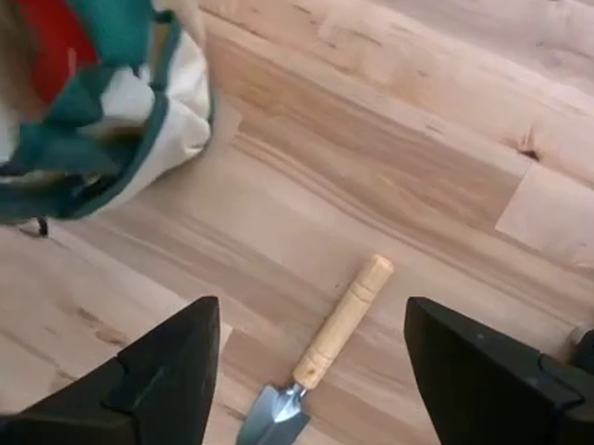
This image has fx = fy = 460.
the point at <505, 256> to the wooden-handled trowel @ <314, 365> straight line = 12.8 cm
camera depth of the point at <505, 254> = 26.8 cm
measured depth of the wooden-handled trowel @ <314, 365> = 27.4 cm
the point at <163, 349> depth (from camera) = 7.5 cm
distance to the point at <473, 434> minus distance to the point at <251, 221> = -21.5 cm
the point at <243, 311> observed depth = 29.5 cm
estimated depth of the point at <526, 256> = 26.6 cm
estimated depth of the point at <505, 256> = 26.8 cm
